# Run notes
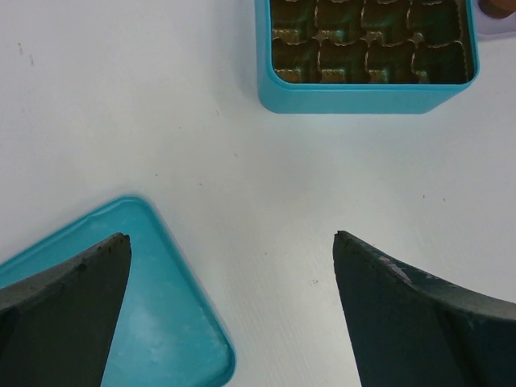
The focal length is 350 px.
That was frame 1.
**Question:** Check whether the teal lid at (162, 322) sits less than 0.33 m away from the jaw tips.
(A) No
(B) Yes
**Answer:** (B) Yes

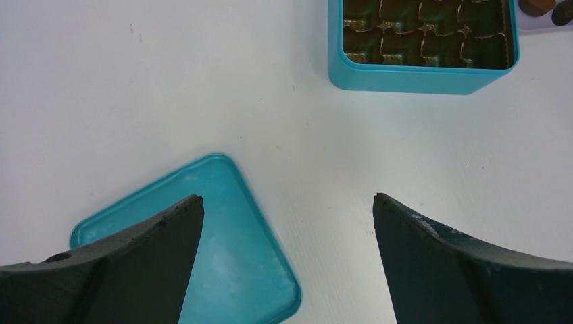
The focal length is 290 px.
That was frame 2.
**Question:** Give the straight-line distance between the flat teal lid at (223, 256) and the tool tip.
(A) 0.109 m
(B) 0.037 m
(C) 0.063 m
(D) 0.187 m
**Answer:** (D) 0.187 m

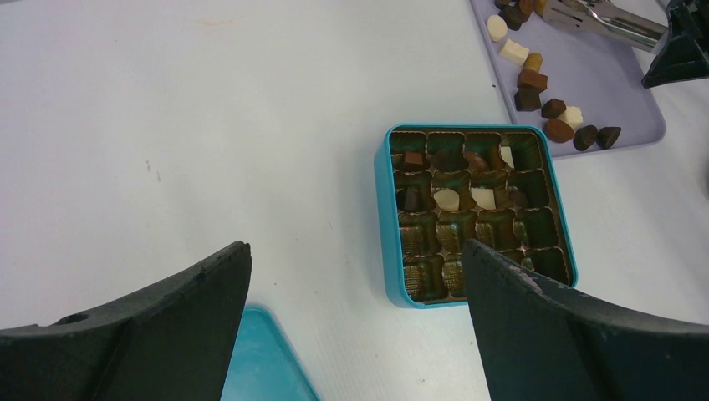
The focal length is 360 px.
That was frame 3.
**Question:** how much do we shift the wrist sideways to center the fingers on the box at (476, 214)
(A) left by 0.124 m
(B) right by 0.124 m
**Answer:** (B) right by 0.124 m

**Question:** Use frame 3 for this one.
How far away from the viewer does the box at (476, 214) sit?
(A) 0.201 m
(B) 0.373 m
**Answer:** (B) 0.373 m

